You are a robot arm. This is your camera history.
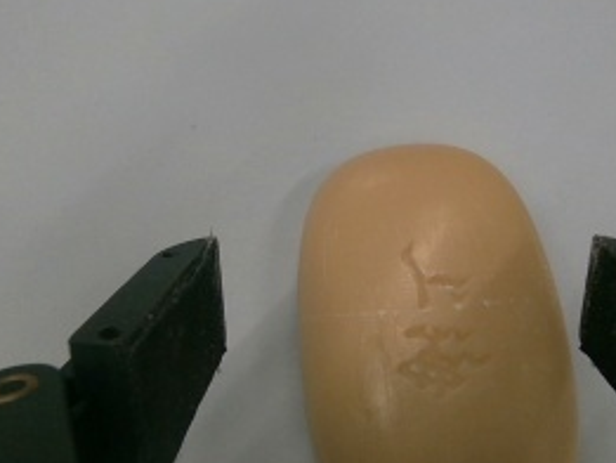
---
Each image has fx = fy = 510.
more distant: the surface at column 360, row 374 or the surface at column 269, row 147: surface at column 269, row 147
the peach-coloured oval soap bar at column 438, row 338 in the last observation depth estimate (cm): 10.1
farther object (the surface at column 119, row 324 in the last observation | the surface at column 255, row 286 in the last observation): surface at column 255, row 286 in the last observation
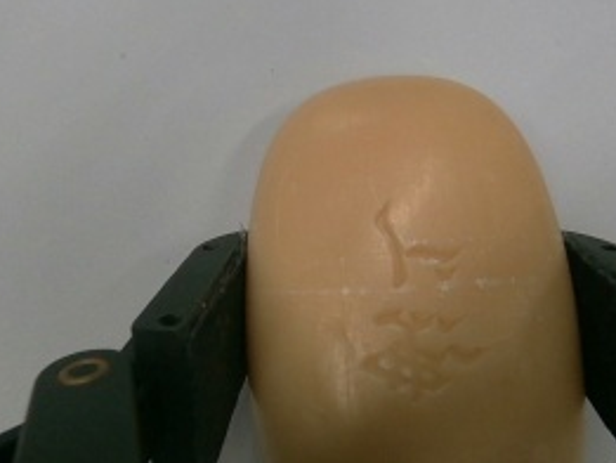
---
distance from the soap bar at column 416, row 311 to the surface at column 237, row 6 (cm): 9.3
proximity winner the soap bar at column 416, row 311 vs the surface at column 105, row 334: soap bar at column 416, row 311
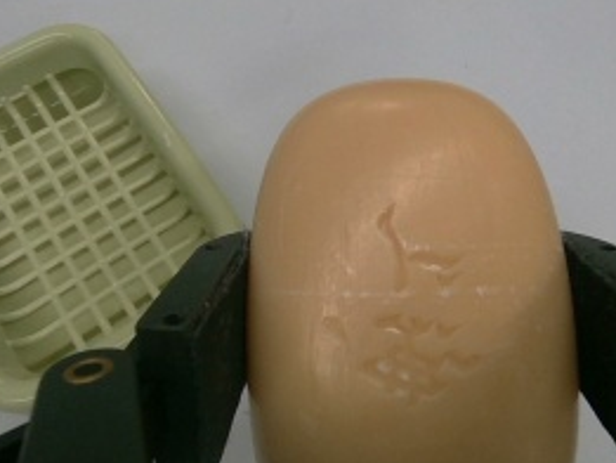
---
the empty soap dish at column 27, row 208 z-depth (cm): 18.1
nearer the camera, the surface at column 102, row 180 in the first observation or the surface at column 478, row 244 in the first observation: surface at column 478, row 244 in the first observation
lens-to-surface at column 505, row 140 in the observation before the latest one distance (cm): 8.3
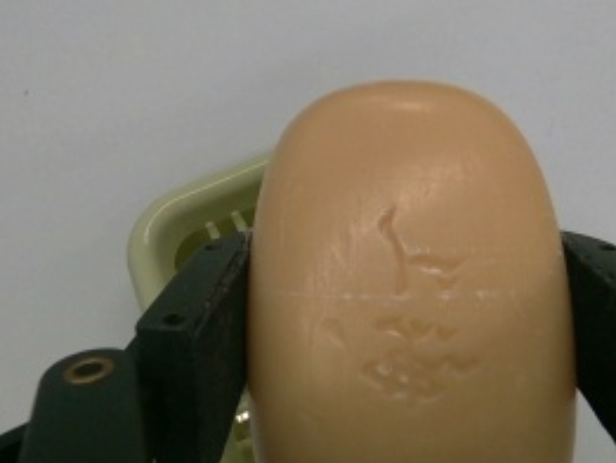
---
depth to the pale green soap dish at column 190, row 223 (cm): 16.1
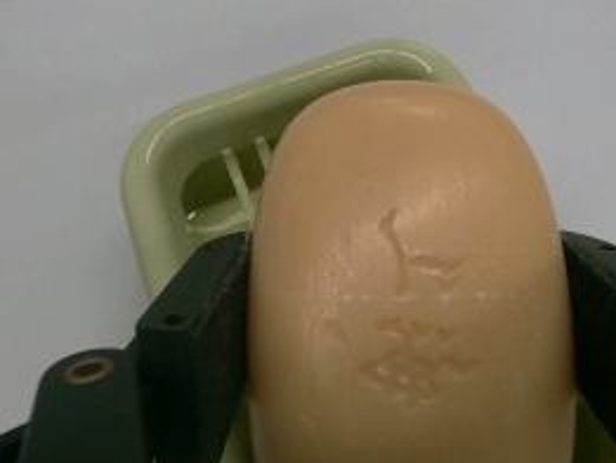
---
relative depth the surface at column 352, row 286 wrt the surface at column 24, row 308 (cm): -6.7
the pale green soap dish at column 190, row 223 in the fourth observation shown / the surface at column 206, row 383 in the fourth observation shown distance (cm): 9.5
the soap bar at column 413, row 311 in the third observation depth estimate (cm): 7.3
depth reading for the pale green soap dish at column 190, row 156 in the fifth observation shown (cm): 12.6
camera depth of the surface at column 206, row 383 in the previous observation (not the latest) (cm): 7.2
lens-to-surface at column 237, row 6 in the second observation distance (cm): 12.8
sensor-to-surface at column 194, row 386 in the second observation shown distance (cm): 6.8
